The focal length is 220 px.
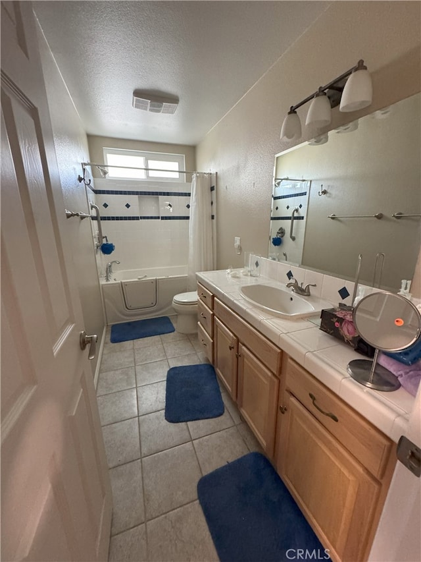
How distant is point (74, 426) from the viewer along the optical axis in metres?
0.70

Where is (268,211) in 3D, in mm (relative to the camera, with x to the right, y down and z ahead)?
(502, -596, 1917)

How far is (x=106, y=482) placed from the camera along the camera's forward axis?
1.05m

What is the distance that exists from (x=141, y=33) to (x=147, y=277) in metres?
2.56

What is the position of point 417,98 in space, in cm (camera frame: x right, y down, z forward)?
(87, -77, 94)

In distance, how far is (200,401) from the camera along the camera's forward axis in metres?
1.77

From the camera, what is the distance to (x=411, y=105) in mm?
956

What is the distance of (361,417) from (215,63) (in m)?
2.27

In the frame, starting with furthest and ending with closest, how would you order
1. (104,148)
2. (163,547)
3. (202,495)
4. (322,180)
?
(104,148) > (322,180) > (202,495) > (163,547)

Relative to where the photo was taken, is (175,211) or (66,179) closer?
(66,179)

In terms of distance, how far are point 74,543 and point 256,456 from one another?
1041 mm

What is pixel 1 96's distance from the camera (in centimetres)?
46

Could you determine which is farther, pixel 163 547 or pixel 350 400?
pixel 163 547

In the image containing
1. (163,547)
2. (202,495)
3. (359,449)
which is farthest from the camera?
(202,495)

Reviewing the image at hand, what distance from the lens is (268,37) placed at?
1404 mm

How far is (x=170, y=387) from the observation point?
1.93m

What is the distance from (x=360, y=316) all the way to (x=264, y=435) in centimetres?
96

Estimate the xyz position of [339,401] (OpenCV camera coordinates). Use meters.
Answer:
(0.45, 0.42, 0.77)

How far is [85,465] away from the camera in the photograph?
780mm

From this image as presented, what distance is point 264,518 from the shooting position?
1083mm

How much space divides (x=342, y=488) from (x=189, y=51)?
2500 mm

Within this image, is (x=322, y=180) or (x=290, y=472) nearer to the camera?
(x=290, y=472)

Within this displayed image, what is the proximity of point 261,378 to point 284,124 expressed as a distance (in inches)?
61.4
